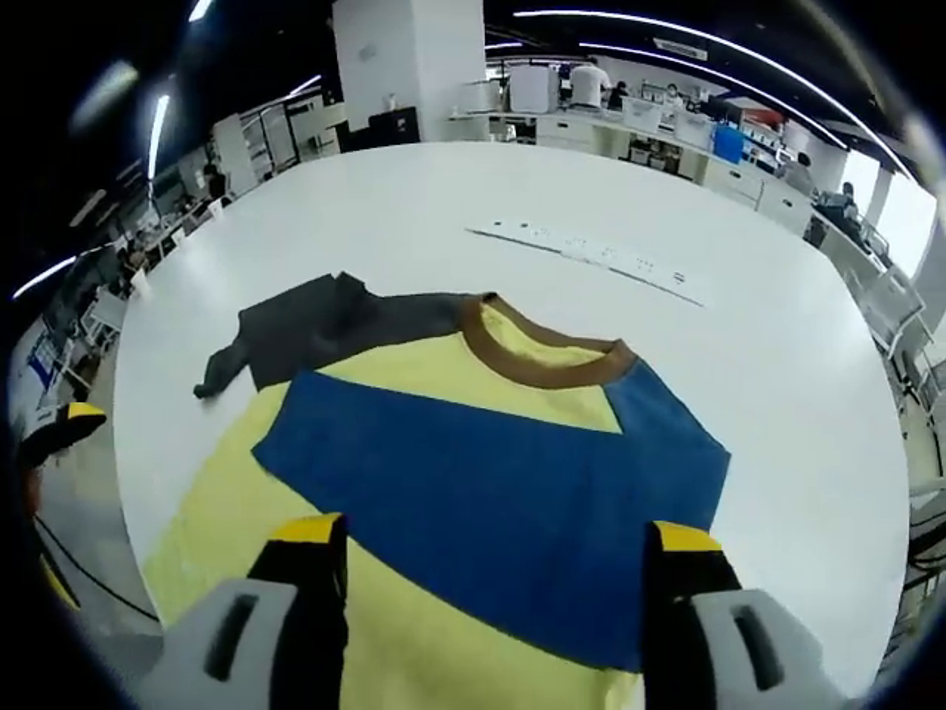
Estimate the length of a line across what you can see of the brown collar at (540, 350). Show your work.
Real size ≈ 12.5 cm
Edges: (462, 321), (614, 378)
Size in the image = √((614 − 462)² + (378 − 321)²) = 162 px
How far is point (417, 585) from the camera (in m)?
0.134
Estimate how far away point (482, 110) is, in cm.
173.4
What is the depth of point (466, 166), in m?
0.562
